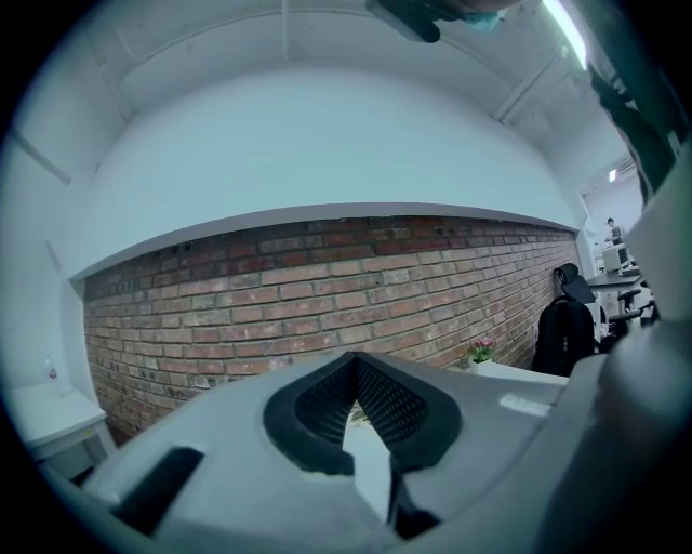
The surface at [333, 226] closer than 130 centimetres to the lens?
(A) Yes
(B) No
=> A
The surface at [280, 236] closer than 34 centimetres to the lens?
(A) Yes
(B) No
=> B
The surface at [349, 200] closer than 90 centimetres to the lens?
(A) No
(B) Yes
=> B
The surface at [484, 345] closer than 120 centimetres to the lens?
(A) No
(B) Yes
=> B
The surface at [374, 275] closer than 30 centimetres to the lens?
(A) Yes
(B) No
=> B
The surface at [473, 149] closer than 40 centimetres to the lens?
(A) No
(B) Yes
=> A
